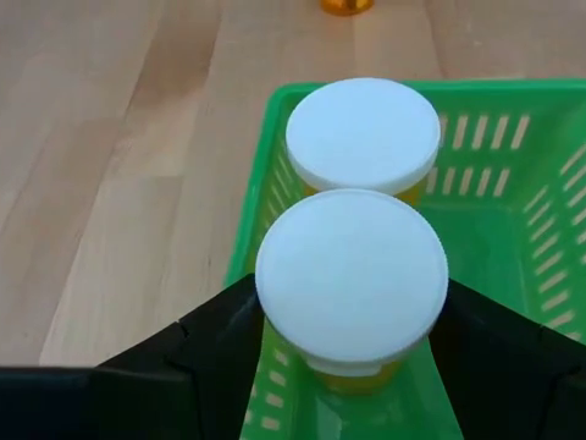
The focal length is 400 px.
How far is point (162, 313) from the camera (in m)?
0.168
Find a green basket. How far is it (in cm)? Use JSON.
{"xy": [536, 203], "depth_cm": 15.8}
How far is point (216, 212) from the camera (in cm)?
19.2
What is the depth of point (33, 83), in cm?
26.9
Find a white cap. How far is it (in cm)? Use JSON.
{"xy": [352, 274], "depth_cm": 9.3}
